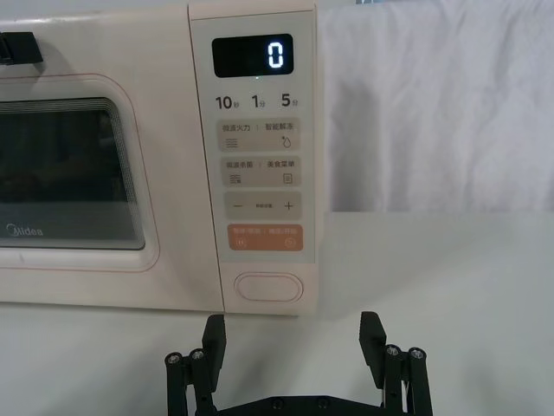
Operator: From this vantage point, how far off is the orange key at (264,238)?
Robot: 267 mm
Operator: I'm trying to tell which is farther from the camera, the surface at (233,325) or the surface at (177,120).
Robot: The surface at (233,325)
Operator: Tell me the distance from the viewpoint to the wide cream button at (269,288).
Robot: 285 mm
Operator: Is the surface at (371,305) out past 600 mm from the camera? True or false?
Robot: False
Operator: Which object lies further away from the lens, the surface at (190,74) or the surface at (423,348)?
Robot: The surface at (423,348)
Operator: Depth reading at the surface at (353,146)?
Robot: 587 mm
